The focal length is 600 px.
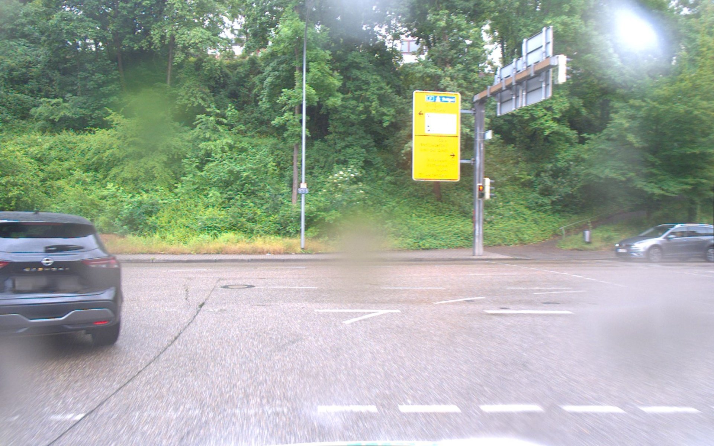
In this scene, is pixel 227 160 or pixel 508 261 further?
pixel 227 160

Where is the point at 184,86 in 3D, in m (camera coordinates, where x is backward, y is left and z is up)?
(-35.36, 10.52, 7.44)

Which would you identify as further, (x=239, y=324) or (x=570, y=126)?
(x=570, y=126)

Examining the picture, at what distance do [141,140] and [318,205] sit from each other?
9.56 m

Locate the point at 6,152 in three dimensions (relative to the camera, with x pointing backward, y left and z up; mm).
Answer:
(-25650, 15224, 2724)

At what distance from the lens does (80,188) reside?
2803 cm

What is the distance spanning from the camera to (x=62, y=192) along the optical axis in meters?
29.7

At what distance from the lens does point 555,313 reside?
10.4m

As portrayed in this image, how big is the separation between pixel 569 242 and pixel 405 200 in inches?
336

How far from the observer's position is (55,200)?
26.4 metres

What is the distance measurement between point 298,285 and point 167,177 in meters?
17.8

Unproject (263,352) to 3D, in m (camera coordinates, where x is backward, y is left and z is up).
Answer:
(-7.07, 1.17, -1.49)

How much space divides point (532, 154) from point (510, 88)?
45.6 ft

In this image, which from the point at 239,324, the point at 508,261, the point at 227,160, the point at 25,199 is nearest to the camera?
the point at 239,324

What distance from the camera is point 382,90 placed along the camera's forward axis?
99.5 feet

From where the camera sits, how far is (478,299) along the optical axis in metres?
12.1

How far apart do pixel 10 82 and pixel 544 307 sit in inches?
1532

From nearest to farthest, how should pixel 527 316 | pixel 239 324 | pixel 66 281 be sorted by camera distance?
1. pixel 66 281
2. pixel 239 324
3. pixel 527 316

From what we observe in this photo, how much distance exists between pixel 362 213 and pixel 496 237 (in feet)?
22.1

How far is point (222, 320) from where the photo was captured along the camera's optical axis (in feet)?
30.7

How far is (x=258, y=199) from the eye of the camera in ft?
94.9

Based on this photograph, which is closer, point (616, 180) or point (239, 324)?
point (239, 324)

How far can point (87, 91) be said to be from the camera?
124 ft
